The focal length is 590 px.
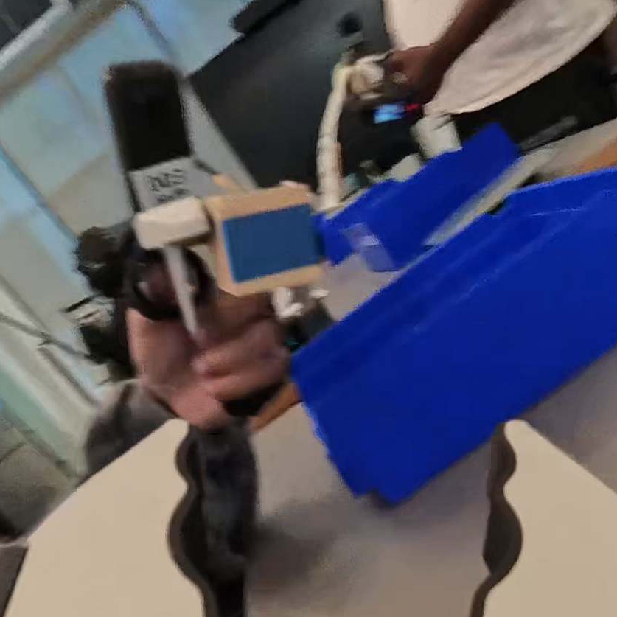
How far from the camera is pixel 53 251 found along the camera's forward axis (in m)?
5.218

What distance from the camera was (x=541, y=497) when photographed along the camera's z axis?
9.2 cm

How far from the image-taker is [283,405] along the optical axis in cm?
84.4

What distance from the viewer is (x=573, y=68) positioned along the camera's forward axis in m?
1.328

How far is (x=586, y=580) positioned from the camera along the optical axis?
74 mm

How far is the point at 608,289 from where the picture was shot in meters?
0.423

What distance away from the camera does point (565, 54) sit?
1.302 m

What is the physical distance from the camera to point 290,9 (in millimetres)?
4110

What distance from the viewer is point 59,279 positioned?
5236 mm
